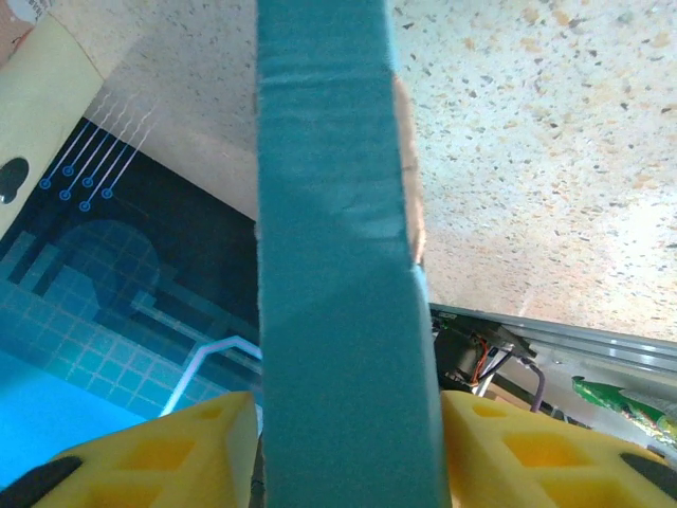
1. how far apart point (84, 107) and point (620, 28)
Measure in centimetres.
41.4
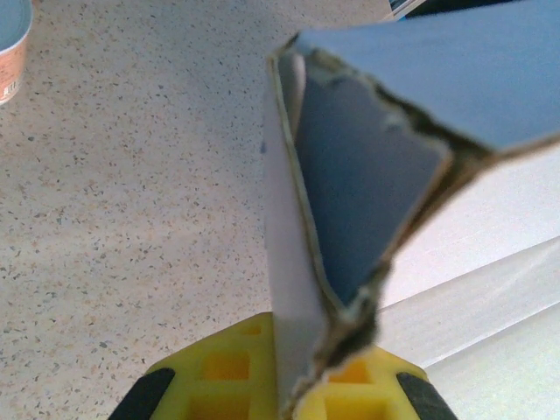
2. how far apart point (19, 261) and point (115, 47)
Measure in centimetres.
17.8
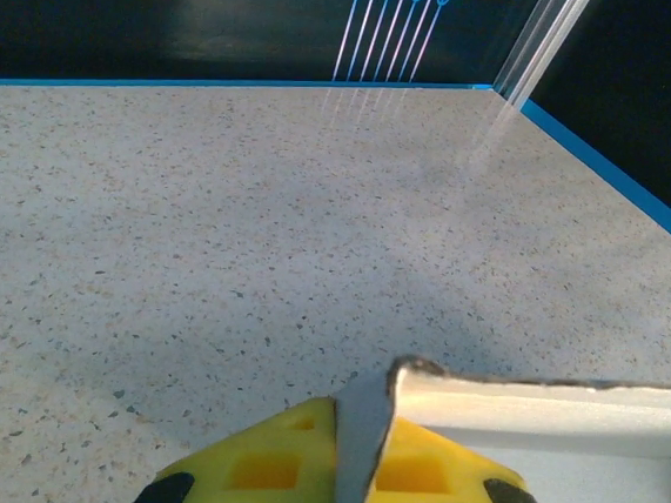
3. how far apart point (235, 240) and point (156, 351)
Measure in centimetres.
8.6
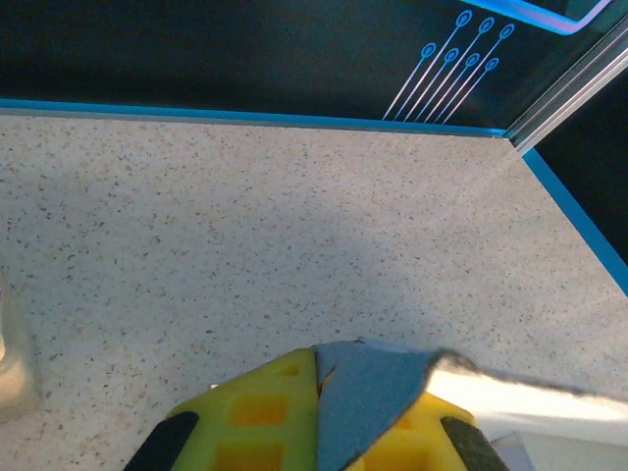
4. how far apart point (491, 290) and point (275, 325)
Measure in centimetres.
22.4
